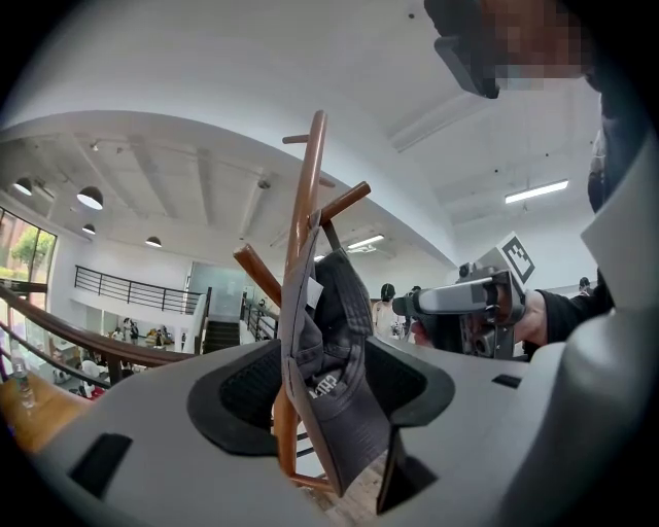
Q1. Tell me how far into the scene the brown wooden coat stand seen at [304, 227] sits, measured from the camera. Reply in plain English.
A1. The z-distance from the camera to the brown wooden coat stand seen at [304, 227] is 20 cm.

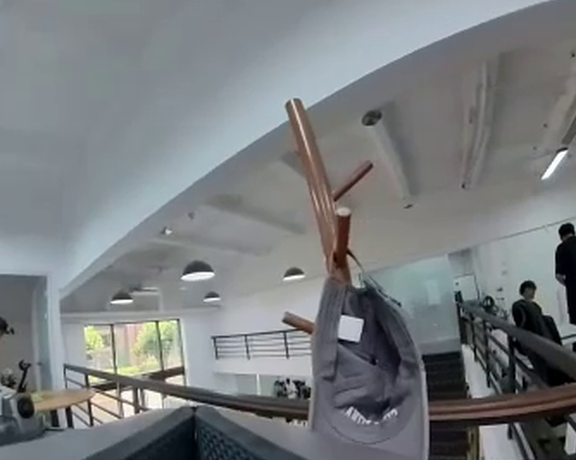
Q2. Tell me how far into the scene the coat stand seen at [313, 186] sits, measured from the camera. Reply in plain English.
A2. The z-distance from the camera to the coat stand seen at [313, 186] is 43 cm.

